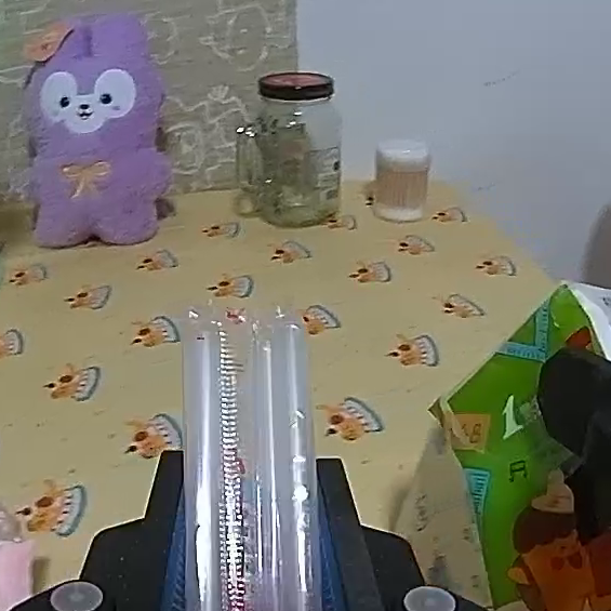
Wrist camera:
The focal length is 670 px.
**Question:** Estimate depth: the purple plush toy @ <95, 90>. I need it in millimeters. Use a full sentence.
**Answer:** The purple plush toy @ <95, 90> has a depth from the camera of 582 mm.

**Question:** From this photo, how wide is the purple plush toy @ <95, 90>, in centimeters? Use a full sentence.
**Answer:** Measured across, the purple plush toy @ <95, 90> comes to 12.1 cm.

